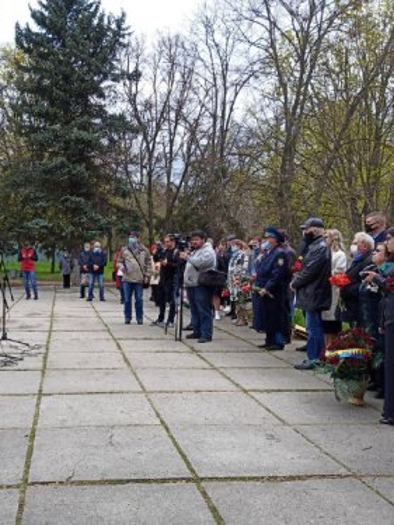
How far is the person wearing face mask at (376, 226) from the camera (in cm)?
756.6
